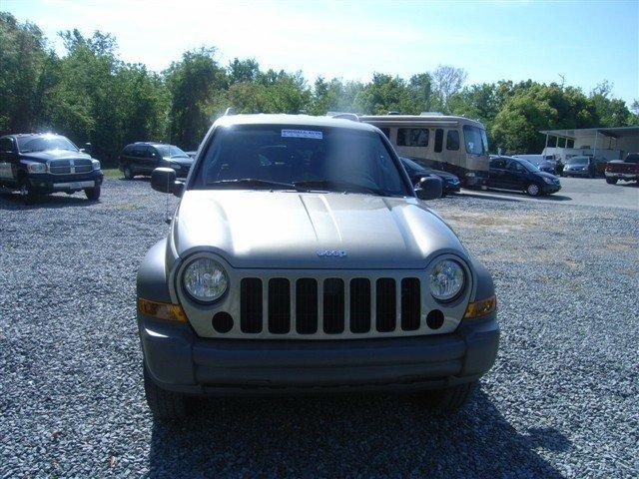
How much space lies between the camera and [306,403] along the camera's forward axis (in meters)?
3.68

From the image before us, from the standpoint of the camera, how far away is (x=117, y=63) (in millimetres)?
35312

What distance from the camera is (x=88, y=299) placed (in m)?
5.95

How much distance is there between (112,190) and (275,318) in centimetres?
1841

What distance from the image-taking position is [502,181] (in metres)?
24.4

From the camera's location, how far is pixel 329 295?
288 cm

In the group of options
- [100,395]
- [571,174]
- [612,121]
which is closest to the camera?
[100,395]

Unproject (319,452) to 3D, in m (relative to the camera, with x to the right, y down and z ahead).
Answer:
(0.00, 1.17, 3.12)

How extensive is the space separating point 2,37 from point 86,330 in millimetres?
26662

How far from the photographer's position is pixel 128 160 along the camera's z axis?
24578 millimetres

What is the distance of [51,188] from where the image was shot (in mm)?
14578

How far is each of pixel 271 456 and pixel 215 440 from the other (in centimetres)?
35

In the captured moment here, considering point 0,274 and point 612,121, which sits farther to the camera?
point 612,121

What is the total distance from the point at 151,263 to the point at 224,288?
585mm

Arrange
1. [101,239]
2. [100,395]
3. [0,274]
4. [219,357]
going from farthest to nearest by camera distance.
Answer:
[101,239]
[0,274]
[100,395]
[219,357]

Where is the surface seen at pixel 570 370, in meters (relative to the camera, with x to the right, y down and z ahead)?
(1.95, 1.02, 4.42)

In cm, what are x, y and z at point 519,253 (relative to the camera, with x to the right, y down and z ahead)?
(342, 25, 972)

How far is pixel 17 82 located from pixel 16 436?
28.5m

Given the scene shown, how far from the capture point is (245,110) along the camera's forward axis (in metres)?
45.9

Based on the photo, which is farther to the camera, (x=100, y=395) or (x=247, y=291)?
(x=100, y=395)

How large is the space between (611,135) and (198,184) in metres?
56.3

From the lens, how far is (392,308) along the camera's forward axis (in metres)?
2.92

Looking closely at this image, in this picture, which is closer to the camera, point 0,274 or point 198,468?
point 198,468
